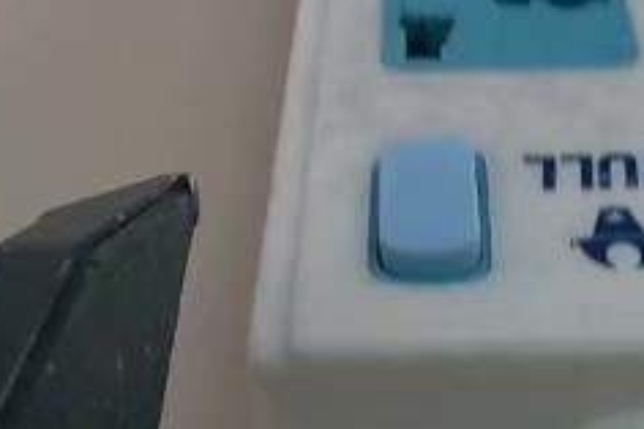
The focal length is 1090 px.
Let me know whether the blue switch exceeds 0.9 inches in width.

No

